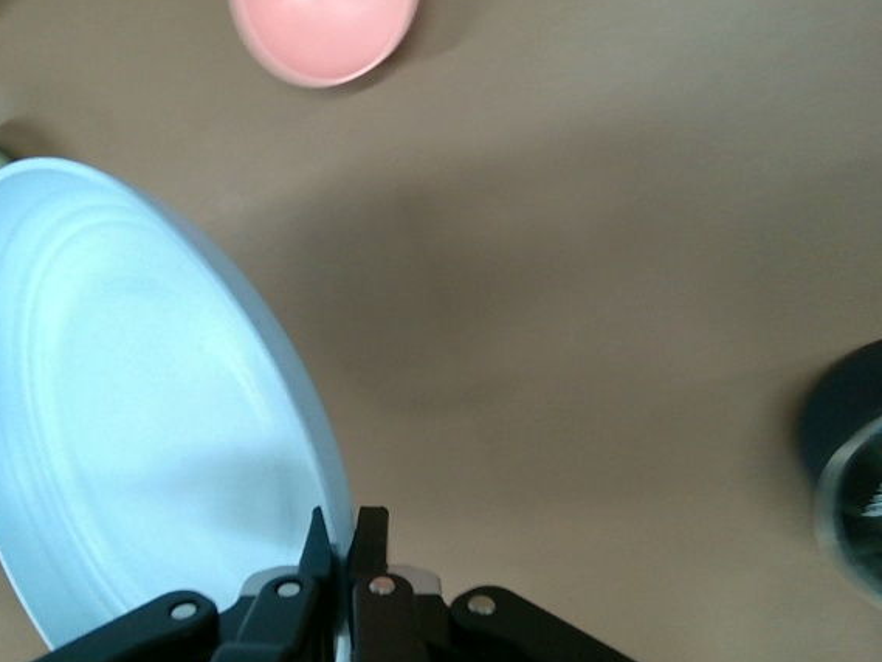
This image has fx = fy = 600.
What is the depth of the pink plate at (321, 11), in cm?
45.3
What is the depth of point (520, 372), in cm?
50.5
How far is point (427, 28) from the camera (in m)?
0.440
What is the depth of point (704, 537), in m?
0.496
